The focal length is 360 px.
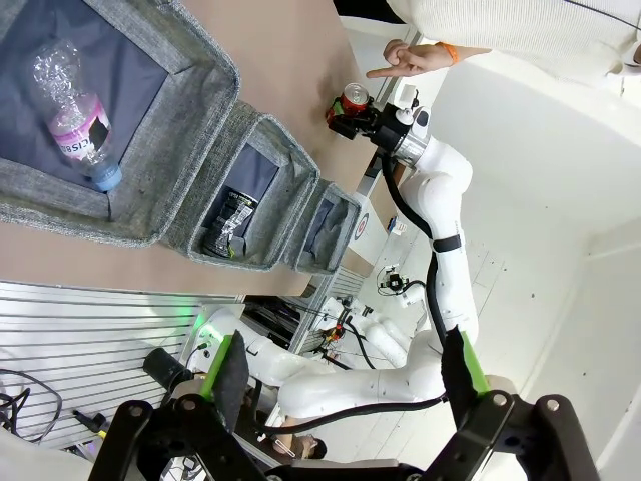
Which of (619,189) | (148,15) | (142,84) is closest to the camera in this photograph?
(148,15)

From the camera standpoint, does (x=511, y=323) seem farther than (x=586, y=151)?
Yes

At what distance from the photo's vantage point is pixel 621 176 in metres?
2.014

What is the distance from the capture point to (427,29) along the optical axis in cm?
63.5

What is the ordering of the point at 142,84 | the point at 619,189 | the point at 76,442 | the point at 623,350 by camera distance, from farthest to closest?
the point at 619,189
the point at 623,350
the point at 76,442
the point at 142,84

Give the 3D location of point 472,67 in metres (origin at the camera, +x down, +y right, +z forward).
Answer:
(-1.177, 0.965, 2.057)

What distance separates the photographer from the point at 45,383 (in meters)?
0.511

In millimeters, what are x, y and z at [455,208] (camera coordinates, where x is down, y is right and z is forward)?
(-73, 252, 674)

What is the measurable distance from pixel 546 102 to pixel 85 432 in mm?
2752

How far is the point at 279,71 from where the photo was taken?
552 millimetres

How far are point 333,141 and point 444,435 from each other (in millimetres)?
3251

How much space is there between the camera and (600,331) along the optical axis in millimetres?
2383

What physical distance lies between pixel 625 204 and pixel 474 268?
64.37 inches

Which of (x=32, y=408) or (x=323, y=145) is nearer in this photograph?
(x=32, y=408)

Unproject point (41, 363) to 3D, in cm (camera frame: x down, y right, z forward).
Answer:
(21.3, -51.8, 49.2)

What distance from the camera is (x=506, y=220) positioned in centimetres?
341.1

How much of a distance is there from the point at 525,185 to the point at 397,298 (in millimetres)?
2075

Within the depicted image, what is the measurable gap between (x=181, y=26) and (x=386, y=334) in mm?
1935

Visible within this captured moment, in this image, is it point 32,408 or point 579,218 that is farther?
point 579,218

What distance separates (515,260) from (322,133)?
3213mm

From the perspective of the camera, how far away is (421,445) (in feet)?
10.225

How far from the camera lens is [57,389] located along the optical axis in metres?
0.544

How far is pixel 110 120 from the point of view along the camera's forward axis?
32.6cm
